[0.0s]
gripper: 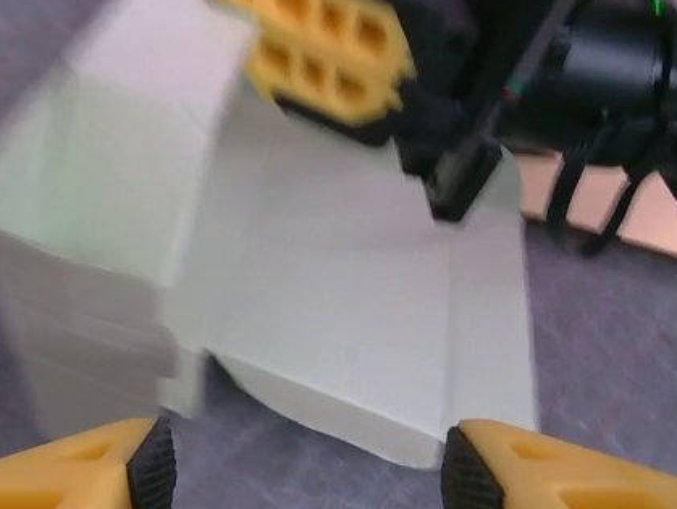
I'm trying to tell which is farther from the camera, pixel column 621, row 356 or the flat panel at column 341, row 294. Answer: Pixel column 621, row 356
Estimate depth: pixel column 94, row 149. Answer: Approx. 13.4 centimetres
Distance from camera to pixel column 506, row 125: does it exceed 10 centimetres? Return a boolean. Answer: True
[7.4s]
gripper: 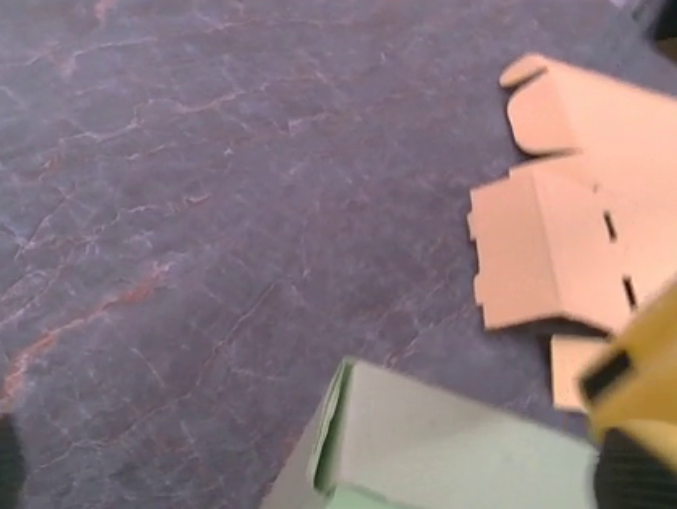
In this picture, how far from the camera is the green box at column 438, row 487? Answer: Approx. 15.2 centimetres
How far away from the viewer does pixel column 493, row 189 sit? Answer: Approx. 37.8 centimetres
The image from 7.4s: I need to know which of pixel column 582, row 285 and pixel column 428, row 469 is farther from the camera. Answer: Pixel column 582, row 285
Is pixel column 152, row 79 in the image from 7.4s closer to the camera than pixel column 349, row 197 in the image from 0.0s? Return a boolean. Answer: False
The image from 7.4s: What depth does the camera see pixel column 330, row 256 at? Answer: Approx. 33.1 centimetres
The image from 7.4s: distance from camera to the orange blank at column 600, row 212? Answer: Approx. 37.2 centimetres
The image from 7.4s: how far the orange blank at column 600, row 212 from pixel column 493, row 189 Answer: Approx. 6.1 centimetres
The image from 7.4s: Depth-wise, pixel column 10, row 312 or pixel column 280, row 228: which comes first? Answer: Pixel column 10, row 312
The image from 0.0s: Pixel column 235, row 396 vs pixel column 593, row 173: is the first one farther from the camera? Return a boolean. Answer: False
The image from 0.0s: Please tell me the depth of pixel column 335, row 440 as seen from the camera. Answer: Approx. 23.9 centimetres
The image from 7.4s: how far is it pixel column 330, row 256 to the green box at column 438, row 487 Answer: Approx. 18.9 centimetres
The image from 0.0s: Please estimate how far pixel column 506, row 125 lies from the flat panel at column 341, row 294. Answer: Approx. 11.1 centimetres
